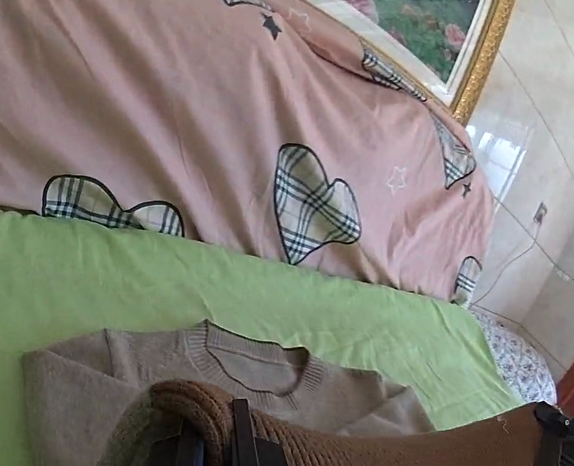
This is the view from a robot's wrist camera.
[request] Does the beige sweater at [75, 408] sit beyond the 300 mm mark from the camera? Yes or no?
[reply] no
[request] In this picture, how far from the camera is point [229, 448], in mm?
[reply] 91
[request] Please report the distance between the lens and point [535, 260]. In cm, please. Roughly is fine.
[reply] 156
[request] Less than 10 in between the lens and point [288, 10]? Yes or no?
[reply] no
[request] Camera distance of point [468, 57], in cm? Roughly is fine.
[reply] 88
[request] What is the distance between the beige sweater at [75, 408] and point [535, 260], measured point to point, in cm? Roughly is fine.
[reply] 189
